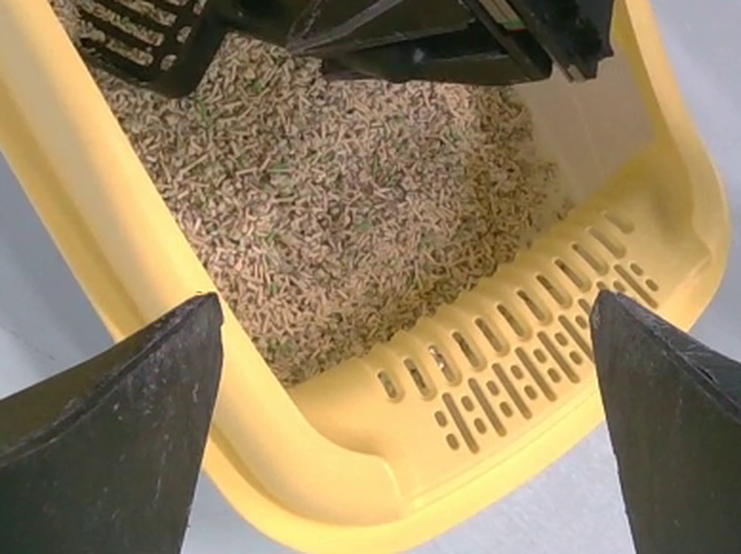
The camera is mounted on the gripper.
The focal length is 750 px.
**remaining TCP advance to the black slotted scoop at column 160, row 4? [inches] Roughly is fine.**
8 in

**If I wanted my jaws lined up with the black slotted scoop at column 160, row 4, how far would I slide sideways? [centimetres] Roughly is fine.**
left by 11 cm

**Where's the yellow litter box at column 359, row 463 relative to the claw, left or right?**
left

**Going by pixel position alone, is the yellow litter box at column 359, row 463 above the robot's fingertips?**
no

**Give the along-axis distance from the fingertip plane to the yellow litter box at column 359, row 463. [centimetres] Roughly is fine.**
2 cm

